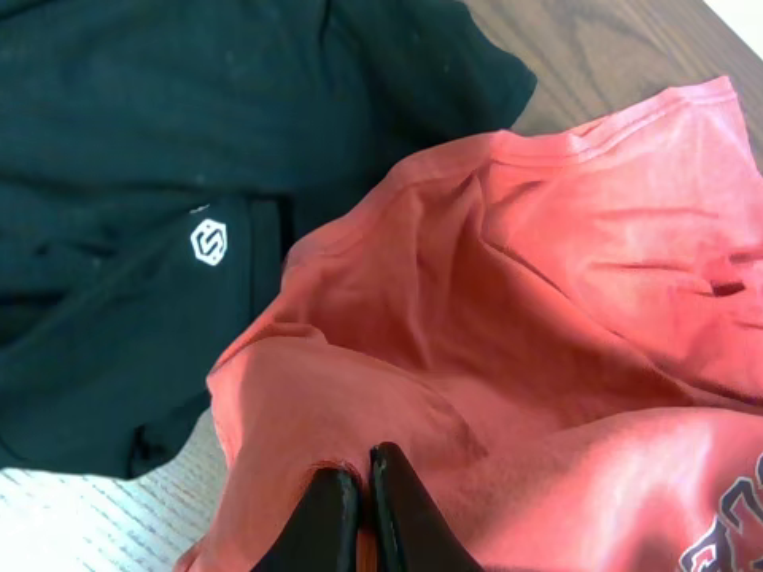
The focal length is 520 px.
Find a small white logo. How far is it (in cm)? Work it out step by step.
Pixel: (209, 239)
Edge pixels: (200, 260), (218, 223)
Apparent span = sqrt((218 - 200)^2 + (260 - 223)^2) = 41 px
Real span ≈ 1.8 cm
Distance = focal length * real span / apparent span = 520 * 1.8 / 41 = 22.8 cm
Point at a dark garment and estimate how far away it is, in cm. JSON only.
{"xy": [78, 126], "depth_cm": 24.1}
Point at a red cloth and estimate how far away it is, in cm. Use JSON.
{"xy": [518, 324], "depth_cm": 29.0}
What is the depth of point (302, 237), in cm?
25.8
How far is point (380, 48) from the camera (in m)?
0.287
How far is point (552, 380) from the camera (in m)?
0.298
